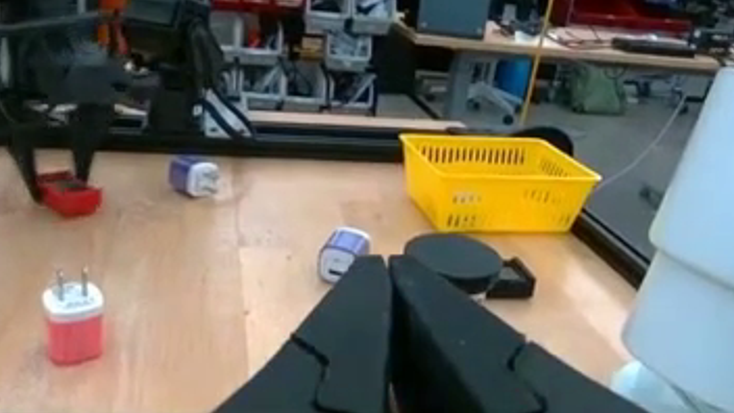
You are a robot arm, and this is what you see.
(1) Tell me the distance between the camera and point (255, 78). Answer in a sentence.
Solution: The picture puts point (255, 78) at a depth of 2.281m.
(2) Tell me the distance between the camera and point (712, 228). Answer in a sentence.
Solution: The picture puts point (712, 228) at a depth of 0.318m.
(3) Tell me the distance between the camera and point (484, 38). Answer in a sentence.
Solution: The picture puts point (484, 38) at a depth of 2.255m.
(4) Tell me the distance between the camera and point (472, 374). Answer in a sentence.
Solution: The picture puts point (472, 374) at a depth of 0.069m.
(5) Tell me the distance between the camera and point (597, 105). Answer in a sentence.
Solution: The picture puts point (597, 105) at a depth of 4.393m.
